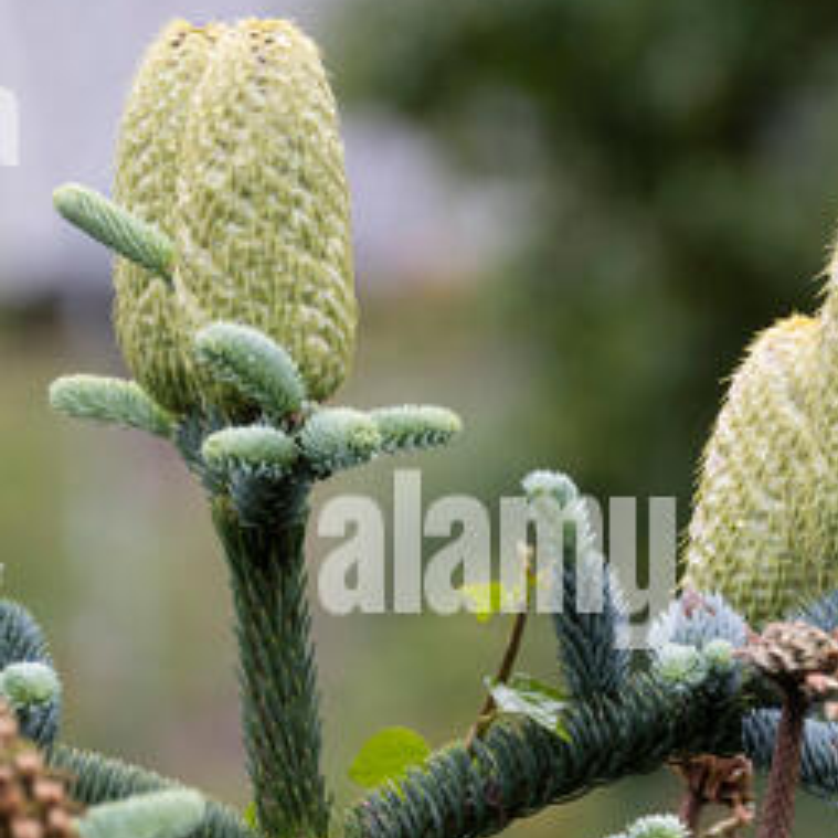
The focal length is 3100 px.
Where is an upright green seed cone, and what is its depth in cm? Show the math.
Location: (236, 207)
Opposite edges: (233, 28), (243, 412)
Apparent span = sqrt((243 - 233)**2 + (412 - 28)**2) = 384 px
Actual span ~ 12.7 cm
Distance from the camera = focal length * actual span / apparent span = 3100 * 12.7 / 384 = 102.5 cm
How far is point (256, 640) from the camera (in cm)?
105.0
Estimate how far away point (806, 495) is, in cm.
104.6
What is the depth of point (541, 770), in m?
1.031
